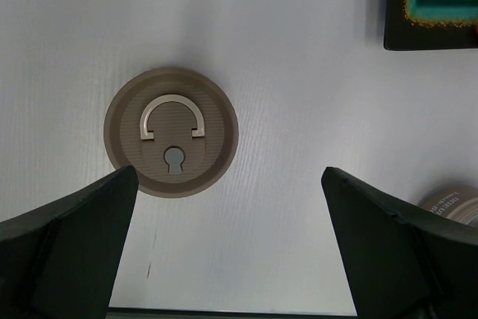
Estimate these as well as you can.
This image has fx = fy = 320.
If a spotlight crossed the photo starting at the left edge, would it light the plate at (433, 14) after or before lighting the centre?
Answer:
after
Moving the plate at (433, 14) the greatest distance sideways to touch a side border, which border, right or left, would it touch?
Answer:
left
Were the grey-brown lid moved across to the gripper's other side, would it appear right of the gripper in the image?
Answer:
yes
